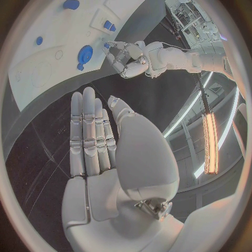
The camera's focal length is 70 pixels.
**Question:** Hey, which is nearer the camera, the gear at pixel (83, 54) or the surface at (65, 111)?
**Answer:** gear at pixel (83, 54)

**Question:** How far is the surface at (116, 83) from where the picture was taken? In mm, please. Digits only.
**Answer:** 952

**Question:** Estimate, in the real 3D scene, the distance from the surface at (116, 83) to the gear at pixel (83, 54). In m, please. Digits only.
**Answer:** 0.841

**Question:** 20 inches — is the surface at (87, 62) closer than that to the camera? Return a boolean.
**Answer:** true

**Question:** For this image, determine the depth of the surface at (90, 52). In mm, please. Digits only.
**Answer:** 185

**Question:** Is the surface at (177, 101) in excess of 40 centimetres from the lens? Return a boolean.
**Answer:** true

